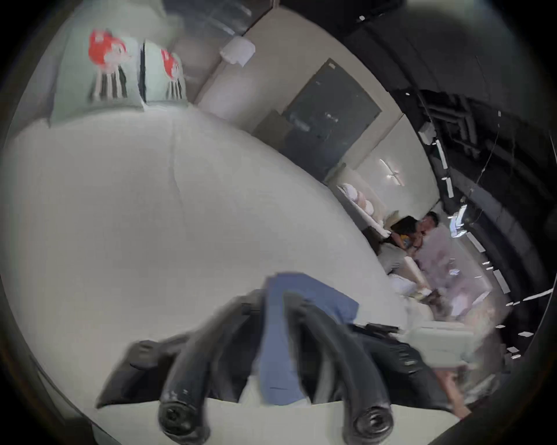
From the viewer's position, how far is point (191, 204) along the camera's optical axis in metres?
0.261

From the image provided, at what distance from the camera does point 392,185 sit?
132.89 inches

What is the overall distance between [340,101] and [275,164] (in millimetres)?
2533

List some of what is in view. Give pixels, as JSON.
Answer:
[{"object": "T-shirt", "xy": [312, 295]}]

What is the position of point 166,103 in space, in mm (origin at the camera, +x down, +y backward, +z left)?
(-639, -593, 599)

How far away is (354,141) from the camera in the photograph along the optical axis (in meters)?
2.740

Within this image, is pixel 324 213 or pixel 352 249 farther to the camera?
pixel 324 213

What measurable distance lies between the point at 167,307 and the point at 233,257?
0.406 ft

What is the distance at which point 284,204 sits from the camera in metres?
0.515

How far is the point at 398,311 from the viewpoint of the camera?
52.1 centimetres

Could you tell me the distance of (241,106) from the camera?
2170 millimetres

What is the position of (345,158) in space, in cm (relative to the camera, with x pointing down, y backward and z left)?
(-126.5, -293.6, -130.7)

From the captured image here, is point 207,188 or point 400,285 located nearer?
point 207,188

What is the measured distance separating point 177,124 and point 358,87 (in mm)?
3166

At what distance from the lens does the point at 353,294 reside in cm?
38.9

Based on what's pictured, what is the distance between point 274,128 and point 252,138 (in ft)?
2.895

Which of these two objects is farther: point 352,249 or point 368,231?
point 368,231

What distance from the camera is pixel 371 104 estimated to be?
226.3 cm
